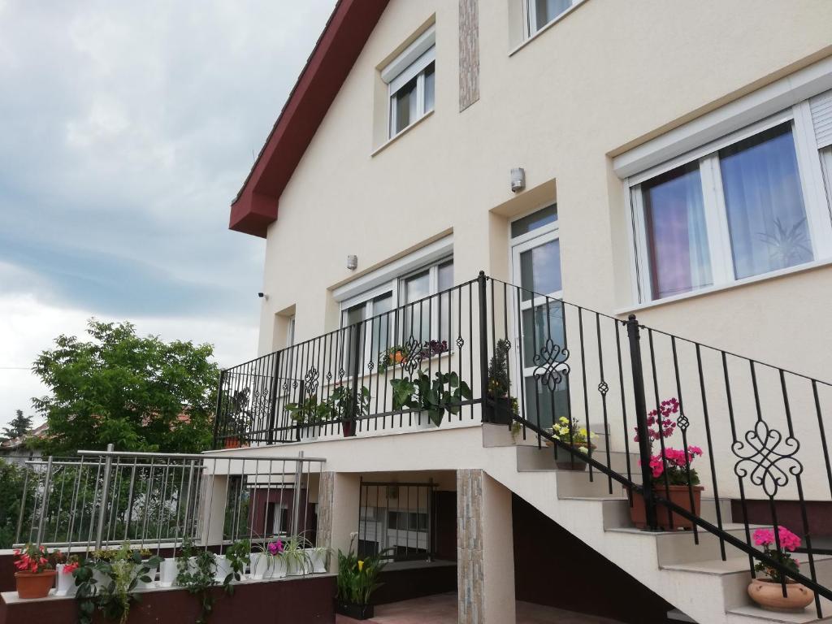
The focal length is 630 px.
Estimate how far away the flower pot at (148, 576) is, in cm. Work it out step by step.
Edge pixels: (151, 558), (147, 590)
Physical size ≈ 23.7 cm
Size in the image = √((151 − 147)² + (590 − 558)²) = 32 px
Depth = focal length × physical size / size in the image = 630 × 23.7 / 32 = 466.6 cm
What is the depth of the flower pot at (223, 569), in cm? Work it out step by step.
Edge pixels: (221, 555), (223, 584)
Physical size ≈ 23.6 cm
Size in the image = √((223 − 221)² + (584 − 555)²) = 29 px
Depth = focal length × physical size / size in the image = 630 × 23.6 / 29 = 512.7 cm
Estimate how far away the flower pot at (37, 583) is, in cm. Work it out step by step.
Edge pixels: (15, 583), (54, 583)
Physical size ≈ 26.6 cm
Size in the image = 54 − 15 = 39 px
Depth = focal length × physical size / size in the image = 630 × 26.6 / 39 = 429.7 cm
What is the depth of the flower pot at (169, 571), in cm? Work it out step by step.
Edge pixels: (168, 558), (168, 587)
Physical size ≈ 22.7 cm
Size in the image = 587 − 558 = 29 px
Depth = focal length × physical size / size in the image = 630 × 22.7 / 29 = 493.1 cm
